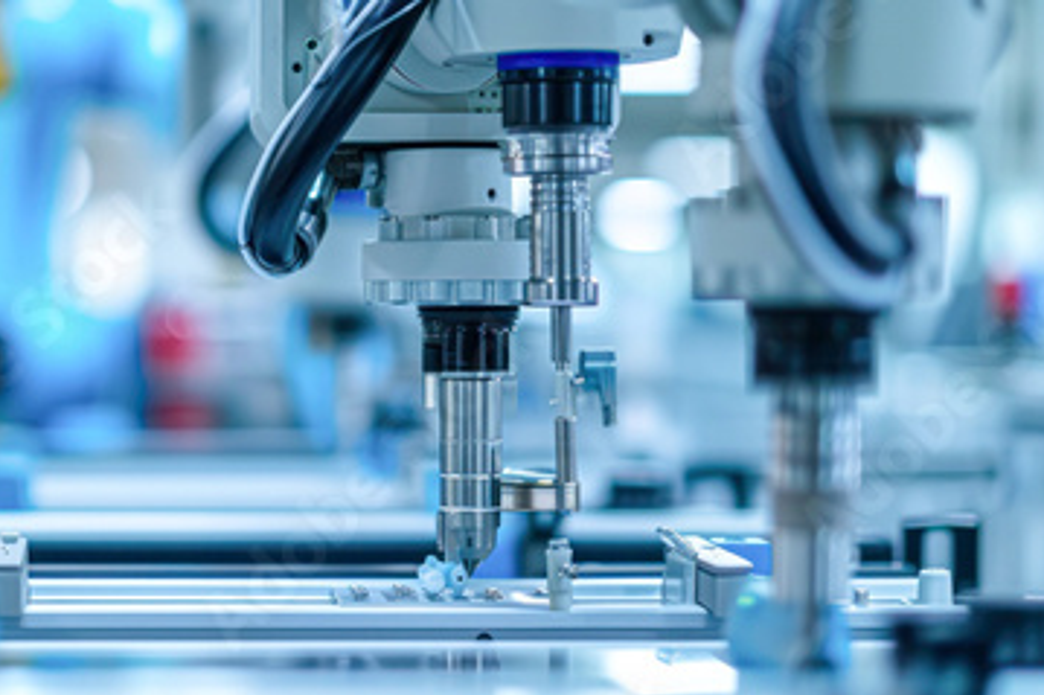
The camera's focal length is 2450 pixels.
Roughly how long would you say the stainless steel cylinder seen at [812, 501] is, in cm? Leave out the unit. 12.0
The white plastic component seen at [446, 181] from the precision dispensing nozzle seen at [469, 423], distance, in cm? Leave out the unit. 14.0
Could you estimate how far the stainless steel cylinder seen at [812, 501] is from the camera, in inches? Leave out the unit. 41.4
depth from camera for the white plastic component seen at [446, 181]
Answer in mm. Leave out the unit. 1391
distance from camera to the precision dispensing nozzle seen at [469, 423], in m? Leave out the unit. 1.367
